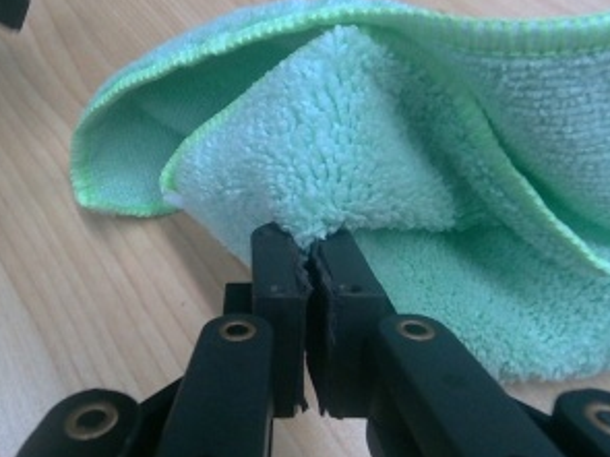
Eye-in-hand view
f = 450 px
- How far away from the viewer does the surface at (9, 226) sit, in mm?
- Maybe 173 millimetres.
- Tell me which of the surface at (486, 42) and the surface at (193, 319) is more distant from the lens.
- The surface at (193, 319) is farther.
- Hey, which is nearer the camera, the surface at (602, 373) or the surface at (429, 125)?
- It looks like the surface at (429, 125) is nearer.
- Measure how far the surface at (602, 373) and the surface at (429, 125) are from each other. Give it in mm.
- My estimate is 94 millimetres.
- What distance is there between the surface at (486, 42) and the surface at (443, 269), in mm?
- Somewhere around 67 millimetres.
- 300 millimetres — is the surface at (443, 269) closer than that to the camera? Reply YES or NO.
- YES.
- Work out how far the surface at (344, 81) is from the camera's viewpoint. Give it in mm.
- Roughly 96 millimetres.
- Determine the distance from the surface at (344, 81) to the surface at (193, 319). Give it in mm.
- That's roughly 100 millimetres.
